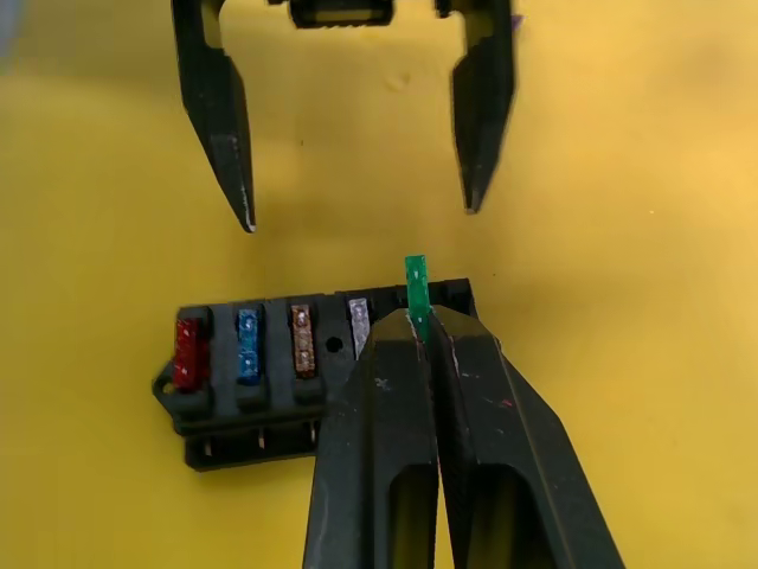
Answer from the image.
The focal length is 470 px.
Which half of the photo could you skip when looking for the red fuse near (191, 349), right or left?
right

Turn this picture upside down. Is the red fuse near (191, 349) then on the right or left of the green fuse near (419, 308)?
right

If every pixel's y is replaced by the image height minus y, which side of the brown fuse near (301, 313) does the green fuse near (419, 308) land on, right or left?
right

